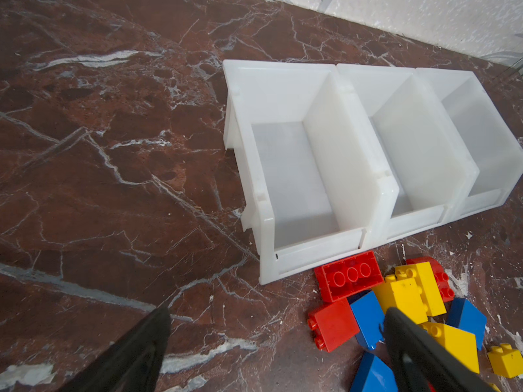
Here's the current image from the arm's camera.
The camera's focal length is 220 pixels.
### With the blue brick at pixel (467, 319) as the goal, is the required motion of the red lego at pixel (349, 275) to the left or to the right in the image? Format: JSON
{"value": "right"}

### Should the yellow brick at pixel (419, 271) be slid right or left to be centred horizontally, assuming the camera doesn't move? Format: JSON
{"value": "left"}

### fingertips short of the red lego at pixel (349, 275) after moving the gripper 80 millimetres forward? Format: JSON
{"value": true}

